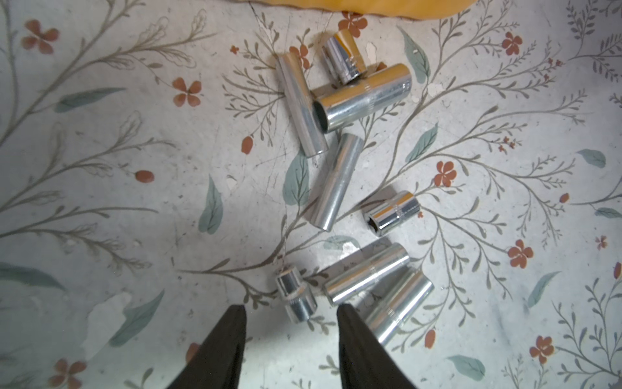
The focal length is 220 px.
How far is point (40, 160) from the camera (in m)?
0.096
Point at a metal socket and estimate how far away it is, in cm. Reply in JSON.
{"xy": [351, 145], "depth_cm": 11.2}
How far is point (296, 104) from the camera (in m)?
0.112
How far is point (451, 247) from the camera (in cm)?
12.8
